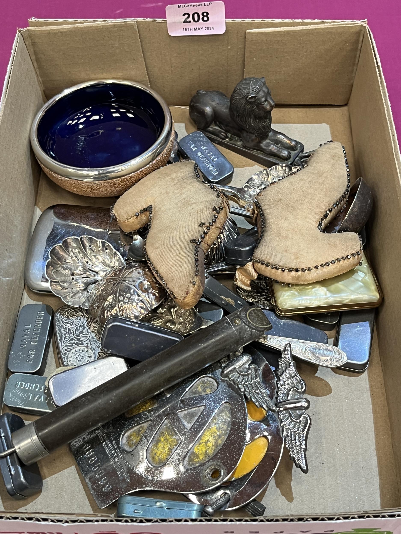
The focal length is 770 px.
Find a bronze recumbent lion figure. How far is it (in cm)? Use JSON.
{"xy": [244, 123], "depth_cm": 68.7}
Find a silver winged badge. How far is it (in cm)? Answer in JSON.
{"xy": [293, 409], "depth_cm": 56.5}
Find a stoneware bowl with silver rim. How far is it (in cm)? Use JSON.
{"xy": [102, 136], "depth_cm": 71.0}
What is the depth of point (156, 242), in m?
0.60
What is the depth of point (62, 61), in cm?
71.0
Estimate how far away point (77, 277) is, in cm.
63.2
